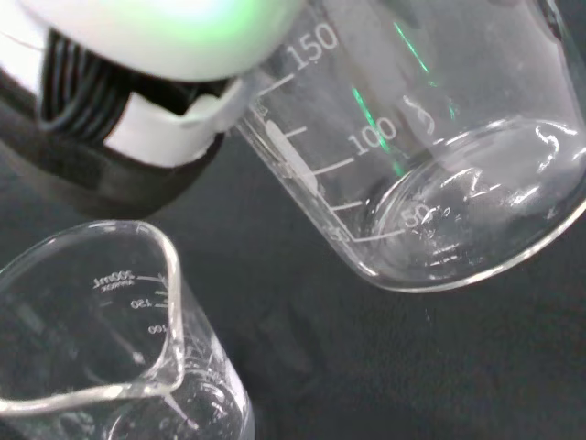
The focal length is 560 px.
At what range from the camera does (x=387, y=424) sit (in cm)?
22.4

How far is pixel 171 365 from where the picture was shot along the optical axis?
153 mm

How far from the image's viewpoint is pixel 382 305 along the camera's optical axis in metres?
0.263

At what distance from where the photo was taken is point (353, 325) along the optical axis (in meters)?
0.258

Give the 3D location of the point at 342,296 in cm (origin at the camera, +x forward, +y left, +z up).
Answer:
(27.2, -2.3, -3.7)

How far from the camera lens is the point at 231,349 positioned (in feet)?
0.866

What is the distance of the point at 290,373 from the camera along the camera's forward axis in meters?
0.248

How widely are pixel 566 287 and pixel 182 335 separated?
177 mm

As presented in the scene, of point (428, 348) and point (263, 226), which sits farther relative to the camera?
point (263, 226)

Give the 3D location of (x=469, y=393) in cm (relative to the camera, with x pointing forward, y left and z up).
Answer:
(22.6, -6.9, -6.9)

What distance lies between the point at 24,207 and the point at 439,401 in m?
0.294

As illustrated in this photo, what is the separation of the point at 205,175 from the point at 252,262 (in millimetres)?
89

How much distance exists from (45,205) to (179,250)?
0.380ft

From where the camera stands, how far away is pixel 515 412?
8.53 inches

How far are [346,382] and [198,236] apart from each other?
0.423 feet

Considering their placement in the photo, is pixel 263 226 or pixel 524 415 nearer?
pixel 524 415

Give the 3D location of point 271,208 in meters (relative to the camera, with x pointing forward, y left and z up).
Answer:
(0.327, 0.014, 0.007)

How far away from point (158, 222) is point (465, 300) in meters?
0.185

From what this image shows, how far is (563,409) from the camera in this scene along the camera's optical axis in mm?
213

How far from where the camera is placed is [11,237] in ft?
1.172
